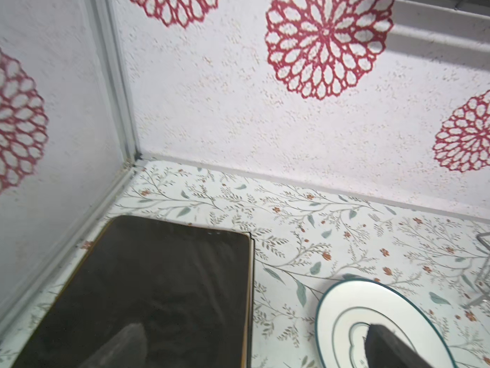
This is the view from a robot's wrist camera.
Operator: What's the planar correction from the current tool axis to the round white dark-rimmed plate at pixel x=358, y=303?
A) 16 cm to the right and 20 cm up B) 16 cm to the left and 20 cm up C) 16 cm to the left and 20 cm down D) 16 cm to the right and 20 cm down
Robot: D
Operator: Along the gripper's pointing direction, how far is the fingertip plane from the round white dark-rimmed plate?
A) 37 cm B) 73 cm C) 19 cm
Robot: C
